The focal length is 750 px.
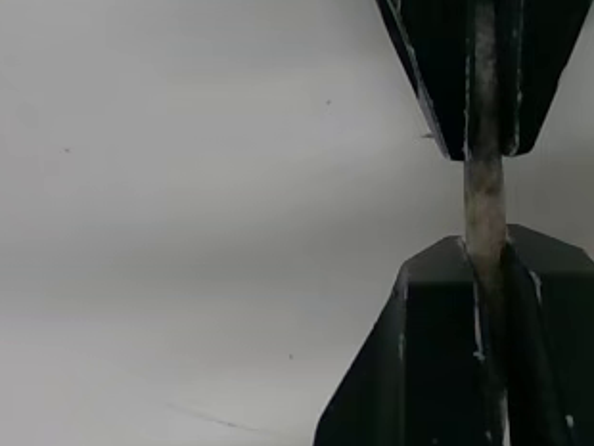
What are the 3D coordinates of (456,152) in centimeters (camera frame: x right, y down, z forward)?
(1.8, -0.8, 8.3)

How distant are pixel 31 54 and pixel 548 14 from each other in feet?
0.308

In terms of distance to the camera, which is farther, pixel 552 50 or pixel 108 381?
pixel 108 381

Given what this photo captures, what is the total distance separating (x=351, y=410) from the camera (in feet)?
0.228

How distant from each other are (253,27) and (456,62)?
0.198 feet

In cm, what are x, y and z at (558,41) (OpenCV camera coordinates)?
(2.7, -1.9, 7.5)

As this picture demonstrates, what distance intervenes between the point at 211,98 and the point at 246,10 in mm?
16

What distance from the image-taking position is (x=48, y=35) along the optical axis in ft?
0.441

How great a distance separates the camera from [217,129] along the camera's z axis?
0.424ft

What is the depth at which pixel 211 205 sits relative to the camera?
0.129 meters

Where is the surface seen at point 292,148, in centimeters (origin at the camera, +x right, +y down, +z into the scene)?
(-0.1, -1.3, 12.8)

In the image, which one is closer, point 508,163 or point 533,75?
point 533,75

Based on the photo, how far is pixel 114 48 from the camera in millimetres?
133

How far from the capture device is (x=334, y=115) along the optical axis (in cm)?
12.7

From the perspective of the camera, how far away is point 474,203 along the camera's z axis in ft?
0.282

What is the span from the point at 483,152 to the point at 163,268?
0.212 ft

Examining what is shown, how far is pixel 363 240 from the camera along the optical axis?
0.410ft

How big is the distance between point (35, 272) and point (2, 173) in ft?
0.058

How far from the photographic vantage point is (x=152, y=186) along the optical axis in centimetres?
13.0
